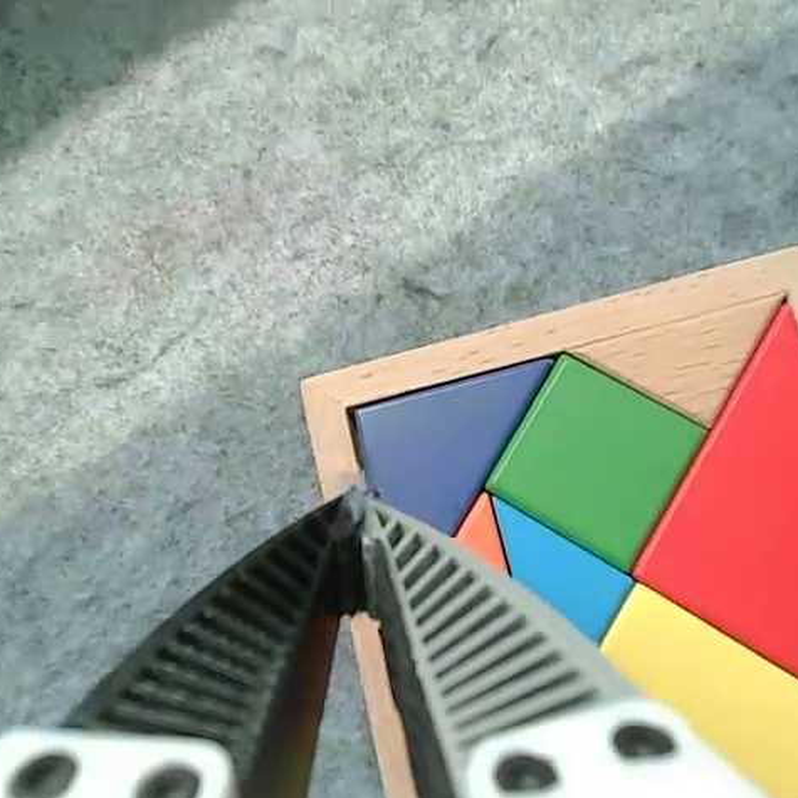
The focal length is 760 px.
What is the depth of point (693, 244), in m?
0.178
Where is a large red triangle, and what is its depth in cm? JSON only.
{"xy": [783, 506], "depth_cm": 15.6}
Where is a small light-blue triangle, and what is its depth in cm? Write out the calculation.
Pixel: (565, 573)
Endpoints: (504, 544), (617, 611)
Apparent size = √((617 − 504)² + (611 − 544)²) = 131 px
Real size ≈ 2.7 cm
Depth = focal length × real size / apparent size = 760 × 2.7 / 131 = 15.7 cm
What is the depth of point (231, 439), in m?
0.189
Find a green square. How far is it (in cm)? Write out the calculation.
Pixel: (598, 459)
Endpoints: (523, 419), (666, 501)
Apparent size = √((666 − 523)² + (501 − 419)²) = 165 px
Real size ≈ 3.4 cm
Depth = focal length × real size / apparent size = 760 × 3.4 / 165 = 15.7 cm
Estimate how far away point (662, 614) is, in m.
0.156
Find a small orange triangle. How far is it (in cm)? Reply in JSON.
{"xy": [484, 535], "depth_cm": 16.5}
